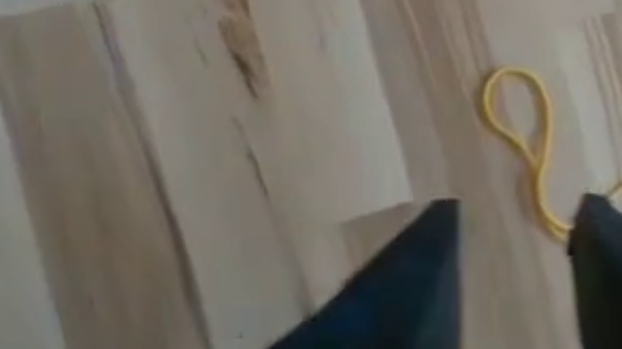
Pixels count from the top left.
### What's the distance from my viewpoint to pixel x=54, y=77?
It's 0.258 m away.

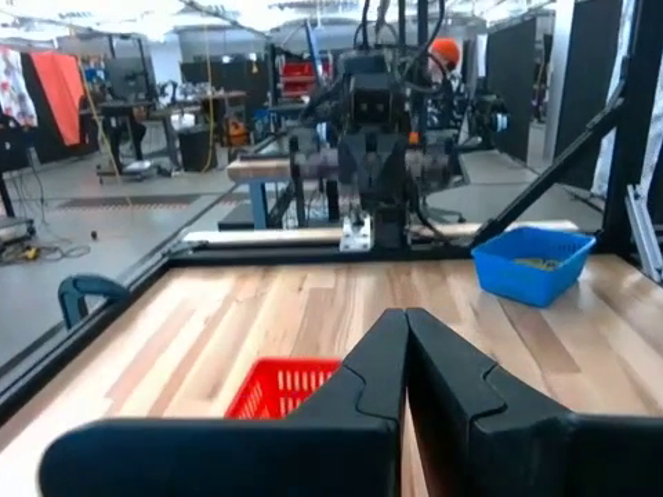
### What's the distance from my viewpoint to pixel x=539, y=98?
It's 4.286 m away.

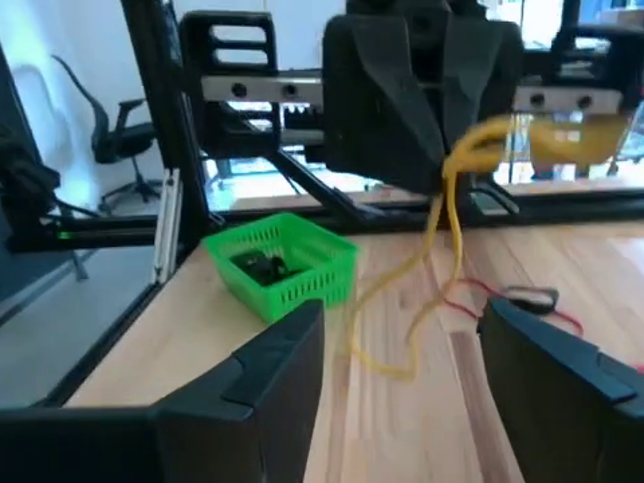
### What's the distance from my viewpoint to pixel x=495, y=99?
It's 0.155 m away.

